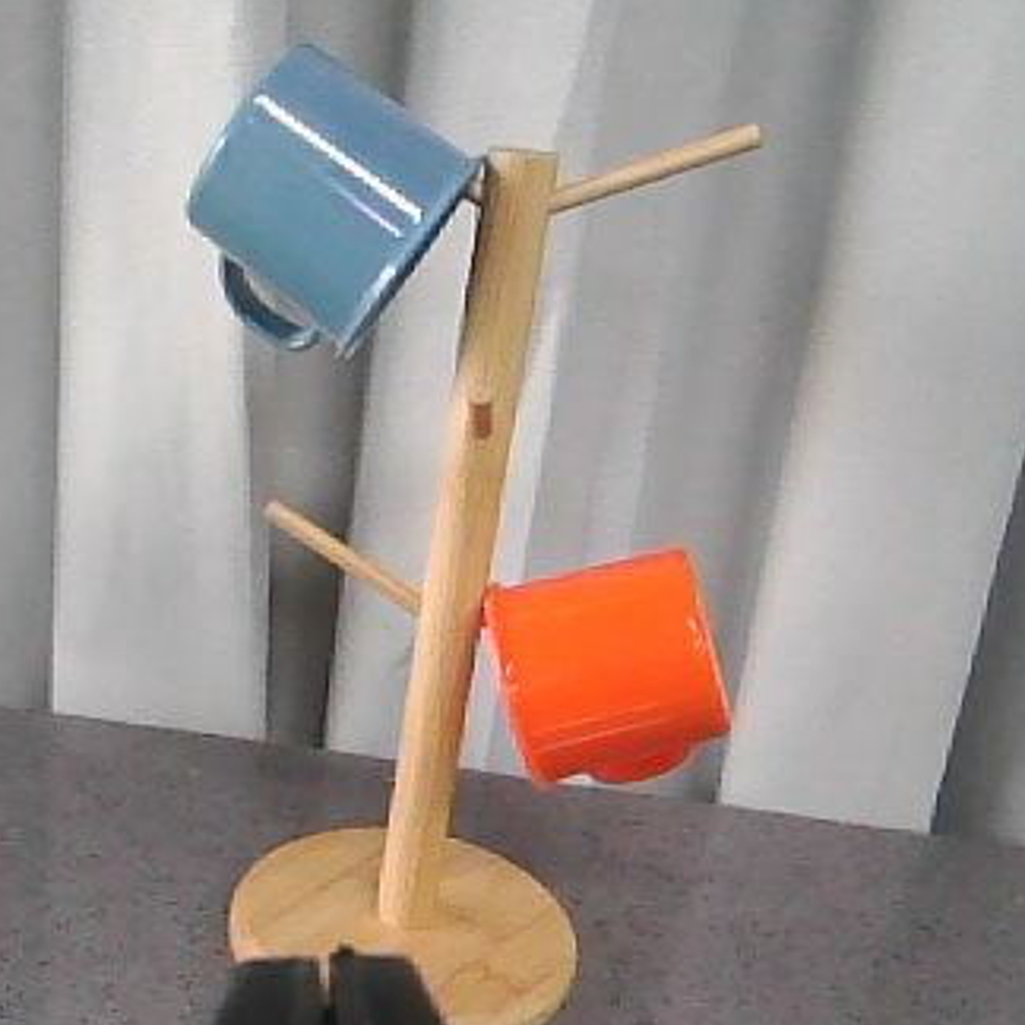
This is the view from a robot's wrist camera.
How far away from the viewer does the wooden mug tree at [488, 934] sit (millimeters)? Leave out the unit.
581

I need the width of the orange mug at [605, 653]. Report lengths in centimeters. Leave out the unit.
6.8

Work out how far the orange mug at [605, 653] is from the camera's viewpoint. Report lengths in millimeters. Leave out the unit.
502

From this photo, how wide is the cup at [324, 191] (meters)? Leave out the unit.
0.068

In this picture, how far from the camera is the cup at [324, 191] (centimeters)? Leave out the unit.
45.0

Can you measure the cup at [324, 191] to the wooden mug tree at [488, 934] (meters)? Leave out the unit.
0.276

